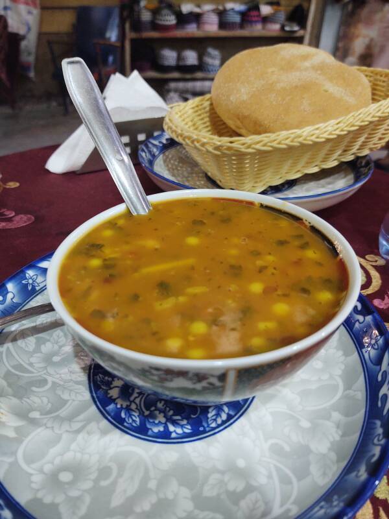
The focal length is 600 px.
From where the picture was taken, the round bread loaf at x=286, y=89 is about 52.1 cm away.
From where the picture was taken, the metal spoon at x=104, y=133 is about 37.5 cm away.
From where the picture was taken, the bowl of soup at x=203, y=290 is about 30.1 cm away.
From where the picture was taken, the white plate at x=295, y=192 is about 48.4 cm away.
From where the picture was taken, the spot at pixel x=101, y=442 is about 29.4 cm away.
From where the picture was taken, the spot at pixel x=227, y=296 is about 29.8 cm away.
